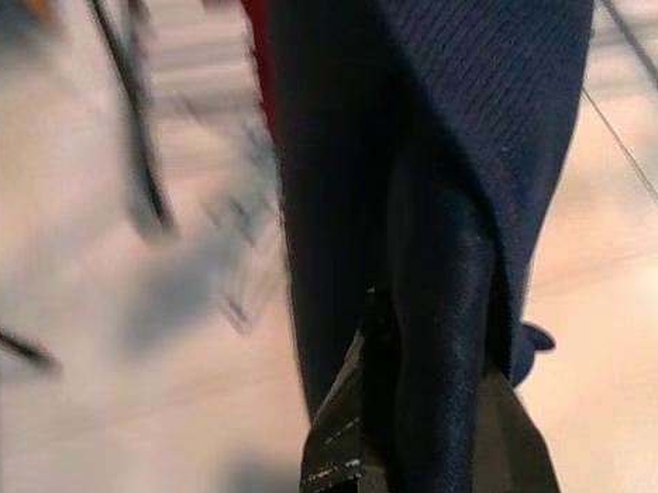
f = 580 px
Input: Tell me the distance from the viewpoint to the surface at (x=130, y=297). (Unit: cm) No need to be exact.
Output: It's 85cm away.
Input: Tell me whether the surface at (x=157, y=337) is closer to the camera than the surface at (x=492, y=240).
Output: Nope.
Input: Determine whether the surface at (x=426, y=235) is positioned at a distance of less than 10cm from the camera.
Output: Yep.
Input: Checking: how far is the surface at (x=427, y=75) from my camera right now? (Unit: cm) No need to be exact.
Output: Looks like 6cm.
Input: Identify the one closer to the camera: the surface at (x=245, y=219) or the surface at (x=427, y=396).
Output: The surface at (x=427, y=396) is closer to the camera.
